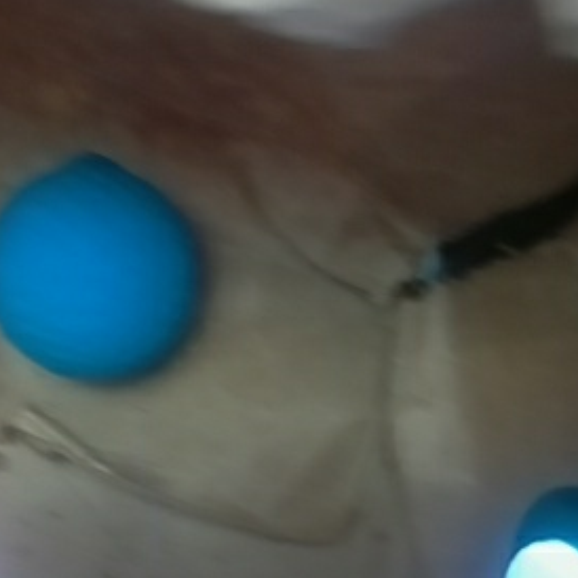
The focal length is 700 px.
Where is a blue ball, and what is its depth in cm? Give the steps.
Pixel: (89, 252)
Endpoints: (9, 201), (178, 347)
Apparent span = √((178 − 9)² + (347 − 201)²) = 223 px
True span ≈ 4.1 cm
Distance from the camera = focal length × true span ÷ apparent span = 700 × 4.1 ÷ 223 = 12.9 cm
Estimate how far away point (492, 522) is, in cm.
13.1
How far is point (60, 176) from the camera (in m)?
0.13
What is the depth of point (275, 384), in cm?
14.8
